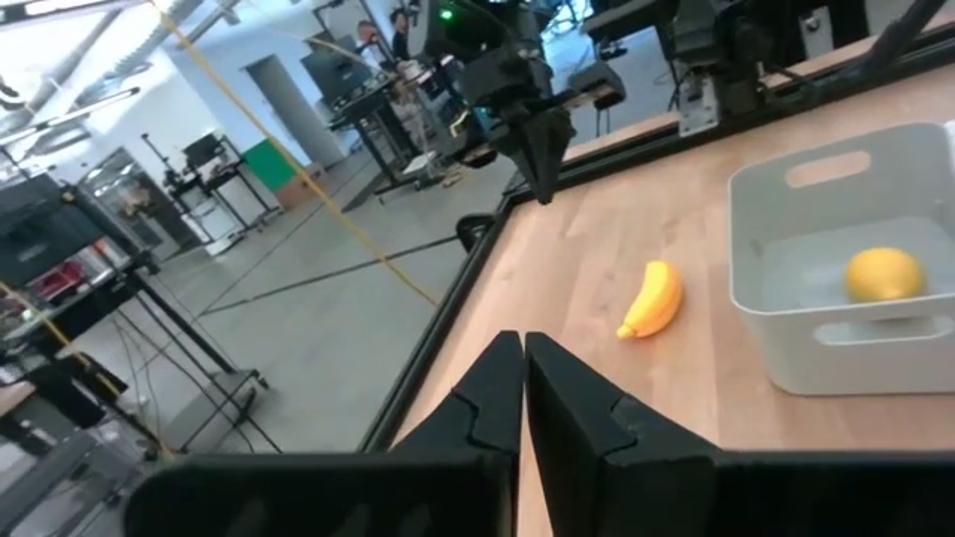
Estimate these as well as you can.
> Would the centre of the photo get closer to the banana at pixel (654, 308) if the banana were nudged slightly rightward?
no
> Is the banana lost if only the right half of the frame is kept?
no
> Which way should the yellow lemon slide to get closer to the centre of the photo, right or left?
left
